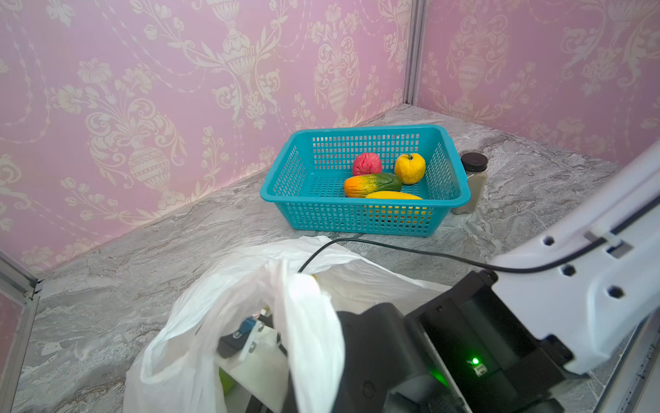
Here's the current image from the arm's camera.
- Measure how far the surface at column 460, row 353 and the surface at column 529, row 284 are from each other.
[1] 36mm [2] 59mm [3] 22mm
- 2
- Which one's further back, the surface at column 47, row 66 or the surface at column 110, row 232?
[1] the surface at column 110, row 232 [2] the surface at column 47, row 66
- 1
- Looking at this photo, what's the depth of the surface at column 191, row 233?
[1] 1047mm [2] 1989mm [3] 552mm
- 3
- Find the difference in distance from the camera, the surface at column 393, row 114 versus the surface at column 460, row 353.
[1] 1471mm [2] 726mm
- 2
